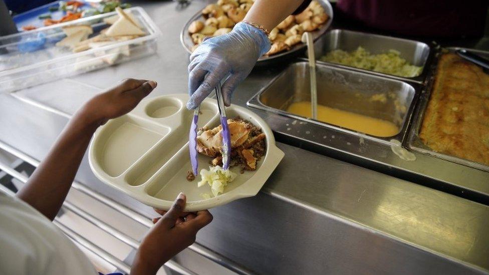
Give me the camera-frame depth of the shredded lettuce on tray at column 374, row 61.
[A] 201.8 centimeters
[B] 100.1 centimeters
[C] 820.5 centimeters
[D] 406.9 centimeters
[B] 100.1 centimeters

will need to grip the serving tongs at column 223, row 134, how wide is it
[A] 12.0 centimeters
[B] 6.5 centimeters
[B] 6.5 centimeters

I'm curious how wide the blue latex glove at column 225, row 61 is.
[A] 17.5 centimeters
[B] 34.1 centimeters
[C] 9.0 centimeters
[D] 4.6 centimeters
[C] 9.0 centimeters

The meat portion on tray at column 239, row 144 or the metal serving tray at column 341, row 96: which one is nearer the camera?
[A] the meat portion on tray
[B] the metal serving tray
[A] the meat portion on tray

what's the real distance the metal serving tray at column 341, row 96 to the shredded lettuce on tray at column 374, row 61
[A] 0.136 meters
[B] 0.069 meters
[A] 0.136 meters

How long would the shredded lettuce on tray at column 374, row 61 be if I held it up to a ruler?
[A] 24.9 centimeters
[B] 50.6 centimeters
[A] 24.9 centimeters

